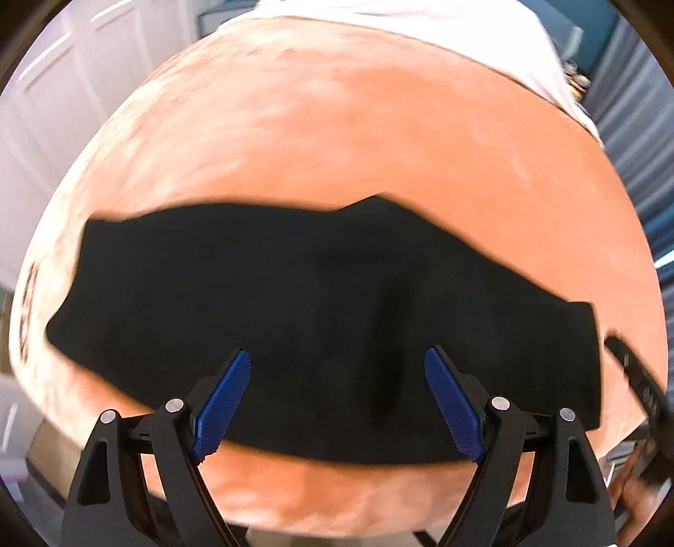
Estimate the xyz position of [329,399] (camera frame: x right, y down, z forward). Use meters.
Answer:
(-0.008, 0.084, 0.178)

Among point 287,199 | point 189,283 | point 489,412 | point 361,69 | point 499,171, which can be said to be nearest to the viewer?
point 489,412

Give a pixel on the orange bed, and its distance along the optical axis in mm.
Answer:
[379,139], 298 mm

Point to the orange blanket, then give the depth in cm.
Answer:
(358,139), 29.3 cm

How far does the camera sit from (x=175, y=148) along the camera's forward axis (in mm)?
259

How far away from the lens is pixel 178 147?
0.260 m

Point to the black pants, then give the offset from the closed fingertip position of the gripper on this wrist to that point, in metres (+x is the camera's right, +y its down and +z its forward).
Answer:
(319, 324), offset (-0.015, -0.004, 0.066)

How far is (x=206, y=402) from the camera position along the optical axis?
73mm

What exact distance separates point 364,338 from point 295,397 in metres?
0.069

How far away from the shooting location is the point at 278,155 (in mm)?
268

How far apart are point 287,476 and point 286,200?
0.248 m

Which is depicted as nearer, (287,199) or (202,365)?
(202,365)

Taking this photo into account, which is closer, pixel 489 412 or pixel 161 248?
pixel 489 412

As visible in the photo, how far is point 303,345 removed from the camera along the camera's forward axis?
18.9 cm

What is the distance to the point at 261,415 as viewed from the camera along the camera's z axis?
169 millimetres

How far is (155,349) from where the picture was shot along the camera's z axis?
0.554 ft

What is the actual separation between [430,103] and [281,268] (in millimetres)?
397

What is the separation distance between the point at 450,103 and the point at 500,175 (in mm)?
190

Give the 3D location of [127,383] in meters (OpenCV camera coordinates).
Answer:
(-0.181, 0.084, 0.155)

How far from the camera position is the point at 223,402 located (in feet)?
0.271
